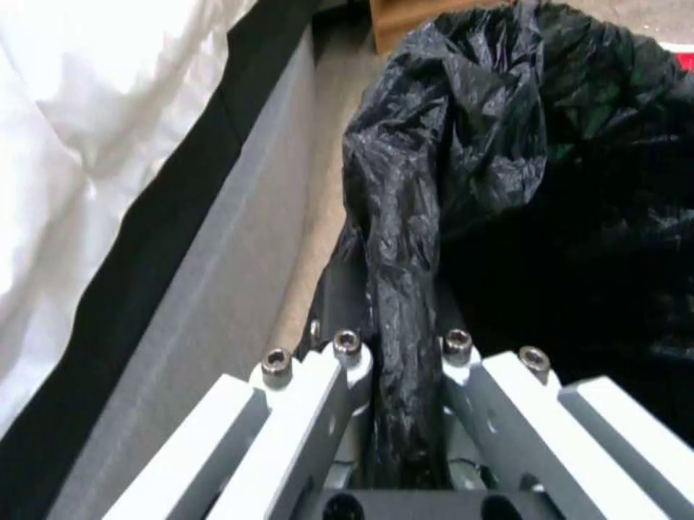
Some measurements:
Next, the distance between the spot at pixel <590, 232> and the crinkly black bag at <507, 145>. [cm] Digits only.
8
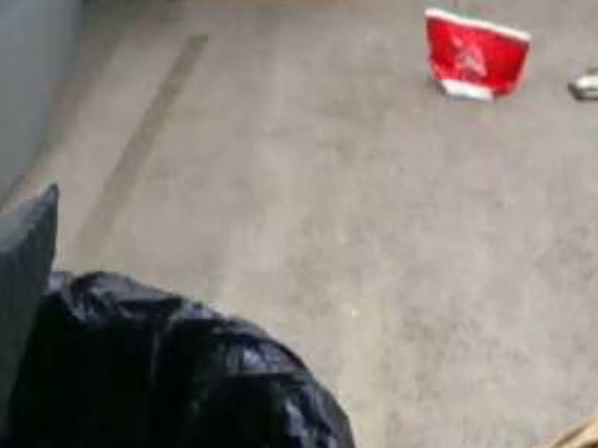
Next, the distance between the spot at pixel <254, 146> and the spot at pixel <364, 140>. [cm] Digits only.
16
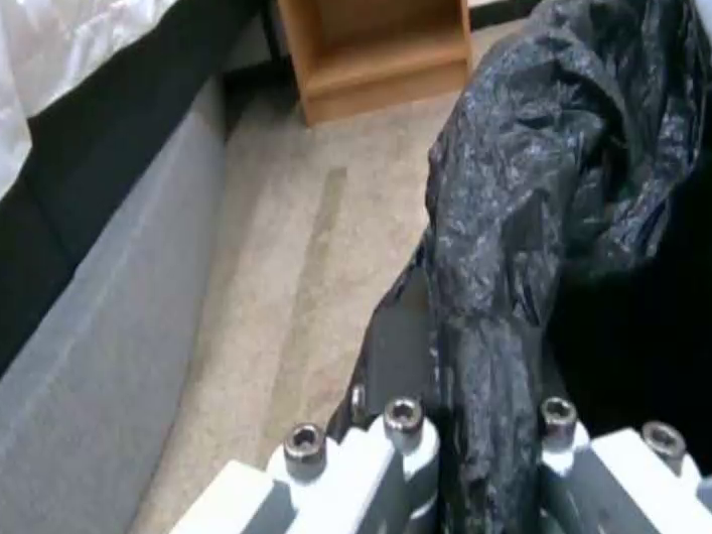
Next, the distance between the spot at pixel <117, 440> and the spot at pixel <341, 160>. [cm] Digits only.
61
